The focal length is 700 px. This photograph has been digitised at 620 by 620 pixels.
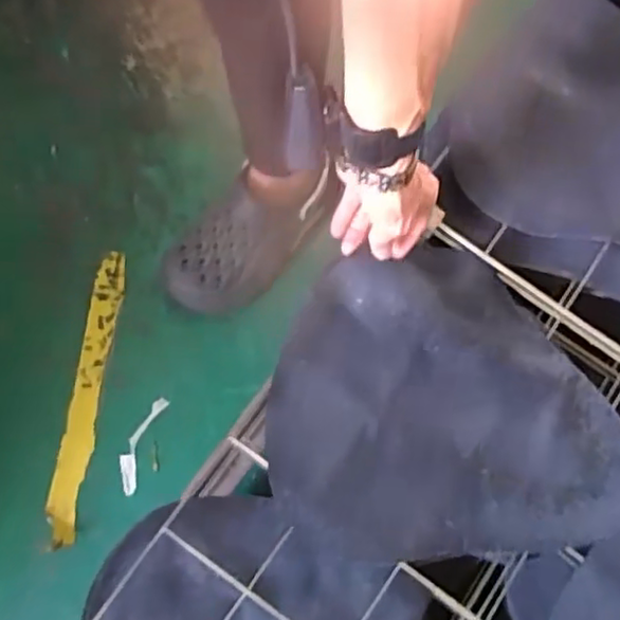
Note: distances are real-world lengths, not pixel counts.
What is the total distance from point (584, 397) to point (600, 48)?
1.197ft

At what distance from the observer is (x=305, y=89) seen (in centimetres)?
49.5

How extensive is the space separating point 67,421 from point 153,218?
299 millimetres

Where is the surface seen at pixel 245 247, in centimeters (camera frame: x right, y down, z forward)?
(-8.3, -7.9, 89.6)

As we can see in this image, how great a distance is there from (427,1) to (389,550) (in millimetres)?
459

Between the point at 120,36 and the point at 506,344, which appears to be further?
the point at 120,36

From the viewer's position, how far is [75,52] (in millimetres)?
1031

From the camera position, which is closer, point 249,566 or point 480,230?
point 249,566

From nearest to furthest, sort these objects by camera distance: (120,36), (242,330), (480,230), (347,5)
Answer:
(347,5)
(480,230)
(242,330)
(120,36)

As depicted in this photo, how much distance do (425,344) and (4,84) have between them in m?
0.74

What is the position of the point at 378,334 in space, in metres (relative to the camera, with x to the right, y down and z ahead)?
(0.065, 0.025, 0.673)

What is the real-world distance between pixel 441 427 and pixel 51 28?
821 millimetres

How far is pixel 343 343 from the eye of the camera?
0.66 metres

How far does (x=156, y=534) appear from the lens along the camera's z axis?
1.959 feet

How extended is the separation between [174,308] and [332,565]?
0.42m

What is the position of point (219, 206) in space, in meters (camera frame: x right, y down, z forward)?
(-0.116, -0.129, 0.890)

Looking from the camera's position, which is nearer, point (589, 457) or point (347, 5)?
point (347, 5)

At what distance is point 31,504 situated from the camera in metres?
0.86

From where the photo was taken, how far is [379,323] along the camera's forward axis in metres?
0.68

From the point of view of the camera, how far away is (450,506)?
644 millimetres

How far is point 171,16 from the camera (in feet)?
3.41

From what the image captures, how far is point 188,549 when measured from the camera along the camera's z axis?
60.7cm

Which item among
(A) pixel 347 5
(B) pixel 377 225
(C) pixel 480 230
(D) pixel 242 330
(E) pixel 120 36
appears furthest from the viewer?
(E) pixel 120 36
